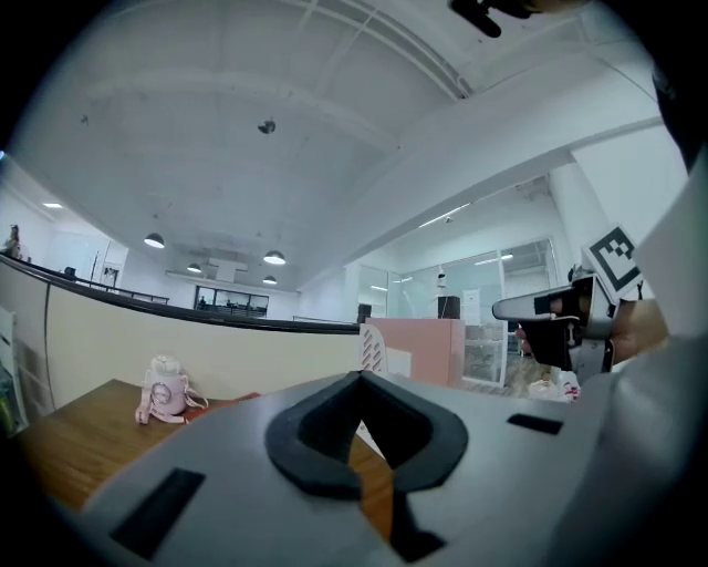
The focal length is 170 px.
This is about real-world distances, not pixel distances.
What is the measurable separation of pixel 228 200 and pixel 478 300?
578.8cm

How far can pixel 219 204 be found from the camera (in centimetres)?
322.1

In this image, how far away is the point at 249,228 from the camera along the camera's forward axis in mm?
4361

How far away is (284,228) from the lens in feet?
14.580

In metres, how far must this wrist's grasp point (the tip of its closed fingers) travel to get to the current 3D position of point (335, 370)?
0.608

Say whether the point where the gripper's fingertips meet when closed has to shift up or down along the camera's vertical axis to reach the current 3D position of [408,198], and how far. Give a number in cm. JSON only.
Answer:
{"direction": "up", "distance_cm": 105.0}

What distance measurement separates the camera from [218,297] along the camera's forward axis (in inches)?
202.57

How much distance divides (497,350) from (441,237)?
97.33 inches

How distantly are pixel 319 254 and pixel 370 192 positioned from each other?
92.98 inches

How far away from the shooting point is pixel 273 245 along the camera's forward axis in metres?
5.312

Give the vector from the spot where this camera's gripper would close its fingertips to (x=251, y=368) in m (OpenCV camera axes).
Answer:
(-0.358, 0.225, 0.362)

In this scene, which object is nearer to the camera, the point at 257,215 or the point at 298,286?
the point at 257,215

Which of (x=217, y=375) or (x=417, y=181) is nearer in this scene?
(x=217, y=375)

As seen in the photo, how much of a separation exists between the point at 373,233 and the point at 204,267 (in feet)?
20.838

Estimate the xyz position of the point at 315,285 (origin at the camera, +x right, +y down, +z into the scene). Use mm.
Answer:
(-1280, 6, 5192)

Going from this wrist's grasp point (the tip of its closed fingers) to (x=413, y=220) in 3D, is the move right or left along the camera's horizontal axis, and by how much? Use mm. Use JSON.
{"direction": "right", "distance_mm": 615}

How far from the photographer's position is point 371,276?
4213 millimetres

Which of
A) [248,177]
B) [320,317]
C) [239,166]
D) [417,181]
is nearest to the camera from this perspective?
[417,181]

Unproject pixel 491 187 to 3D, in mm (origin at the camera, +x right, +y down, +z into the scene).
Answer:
(1118, -805, 1038)

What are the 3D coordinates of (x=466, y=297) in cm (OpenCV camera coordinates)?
(211.6, 23.8, 287.5)

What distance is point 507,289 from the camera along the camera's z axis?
7.425ft

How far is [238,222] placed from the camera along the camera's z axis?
3.994 m

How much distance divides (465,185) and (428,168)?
0.587 metres

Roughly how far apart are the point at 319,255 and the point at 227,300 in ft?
13.471

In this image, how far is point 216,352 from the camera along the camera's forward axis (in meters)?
0.419

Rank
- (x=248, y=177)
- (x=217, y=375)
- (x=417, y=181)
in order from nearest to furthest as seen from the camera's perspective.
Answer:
1. (x=217, y=375)
2. (x=417, y=181)
3. (x=248, y=177)

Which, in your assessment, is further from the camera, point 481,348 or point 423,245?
point 423,245
